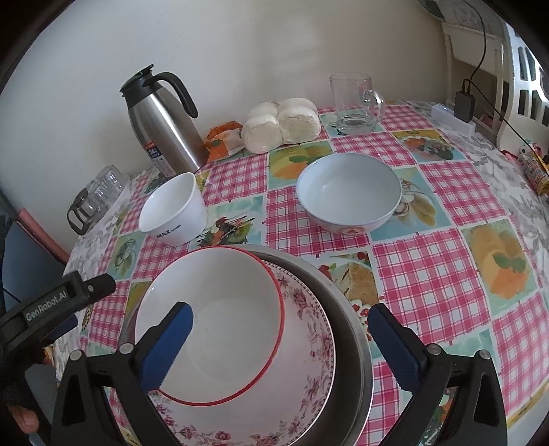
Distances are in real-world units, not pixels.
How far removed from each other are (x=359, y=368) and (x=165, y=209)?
35.8 centimetres

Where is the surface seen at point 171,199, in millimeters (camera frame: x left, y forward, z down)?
(186, 327, -74)

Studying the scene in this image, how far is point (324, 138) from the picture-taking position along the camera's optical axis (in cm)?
37.1

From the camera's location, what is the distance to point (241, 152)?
41.9 cm

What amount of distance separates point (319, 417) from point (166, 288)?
0.156 metres

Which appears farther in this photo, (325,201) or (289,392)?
(325,201)

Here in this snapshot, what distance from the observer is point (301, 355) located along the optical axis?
0.493 ft

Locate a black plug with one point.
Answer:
(464, 105)

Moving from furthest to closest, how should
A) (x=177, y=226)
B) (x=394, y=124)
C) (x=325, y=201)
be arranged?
(x=394, y=124) → (x=177, y=226) → (x=325, y=201)

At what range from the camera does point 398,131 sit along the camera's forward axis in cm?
32.9

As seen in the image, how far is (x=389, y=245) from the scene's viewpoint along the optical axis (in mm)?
213

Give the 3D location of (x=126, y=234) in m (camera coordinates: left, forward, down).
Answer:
(0.341, 0.385, -0.017)

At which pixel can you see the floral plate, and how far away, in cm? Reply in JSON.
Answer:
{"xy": [309, 343], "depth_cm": 15.2}

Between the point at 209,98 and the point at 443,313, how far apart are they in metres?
0.657

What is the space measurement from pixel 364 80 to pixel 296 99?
0.469 feet

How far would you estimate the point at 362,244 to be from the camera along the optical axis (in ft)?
0.738

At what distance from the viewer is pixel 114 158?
544 mm

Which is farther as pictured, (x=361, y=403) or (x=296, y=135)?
(x=296, y=135)

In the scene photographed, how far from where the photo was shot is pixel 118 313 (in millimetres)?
266
